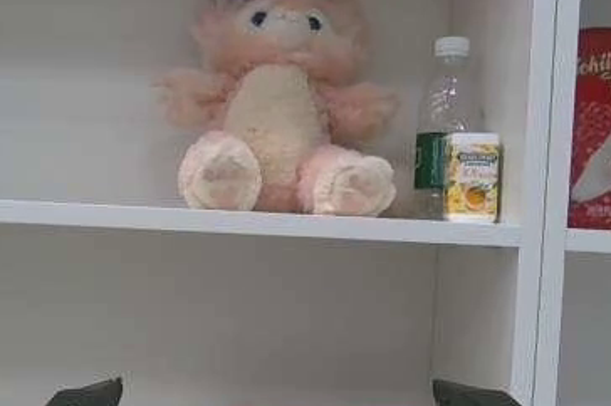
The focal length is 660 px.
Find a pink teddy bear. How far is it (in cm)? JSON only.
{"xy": [279, 103], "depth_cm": 64.0}
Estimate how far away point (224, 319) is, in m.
0.765
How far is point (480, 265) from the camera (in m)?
0.617
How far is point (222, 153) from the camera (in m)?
0.547
